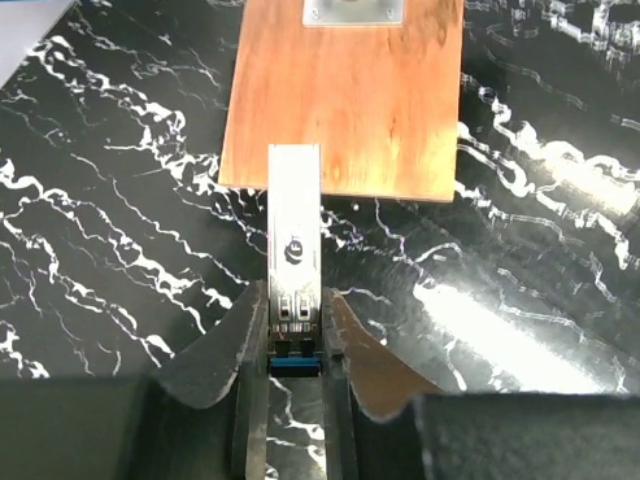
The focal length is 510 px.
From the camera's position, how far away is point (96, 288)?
1.625 ft

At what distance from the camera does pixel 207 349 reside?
0.297 feet

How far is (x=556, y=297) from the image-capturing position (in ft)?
1.447

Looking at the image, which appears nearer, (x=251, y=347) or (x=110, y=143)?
(x=251, y=347)

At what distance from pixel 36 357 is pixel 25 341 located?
0.021 m

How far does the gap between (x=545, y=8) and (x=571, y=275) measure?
26.2cm

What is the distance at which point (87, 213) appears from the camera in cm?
51.2

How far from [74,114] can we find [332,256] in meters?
0.324

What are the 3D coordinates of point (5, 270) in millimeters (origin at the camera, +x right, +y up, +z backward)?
(-326, -32, -512)

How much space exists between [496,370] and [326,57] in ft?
1.086

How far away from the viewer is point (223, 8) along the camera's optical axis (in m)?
0.539

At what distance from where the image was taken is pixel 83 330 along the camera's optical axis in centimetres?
48.9

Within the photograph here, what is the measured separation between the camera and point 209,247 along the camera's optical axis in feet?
1.603

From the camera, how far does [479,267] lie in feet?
1.489

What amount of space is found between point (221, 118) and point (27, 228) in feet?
0.767

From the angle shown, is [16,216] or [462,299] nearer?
[462,299]

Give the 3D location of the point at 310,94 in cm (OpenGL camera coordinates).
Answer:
(-0.9, 14.3, -49.2)

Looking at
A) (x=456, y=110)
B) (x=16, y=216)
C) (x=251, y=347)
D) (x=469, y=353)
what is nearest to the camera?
(x=251, y=347)

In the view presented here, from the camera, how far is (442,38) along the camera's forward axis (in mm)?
488

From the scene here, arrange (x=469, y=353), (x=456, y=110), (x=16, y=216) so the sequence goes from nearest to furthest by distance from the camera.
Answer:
1. (x=469, y=353)
2. (x=456, y=110)
3. (x=16, y=216)

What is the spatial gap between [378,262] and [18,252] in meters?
0.370

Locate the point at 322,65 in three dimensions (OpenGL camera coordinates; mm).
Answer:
(2, 172, -497)
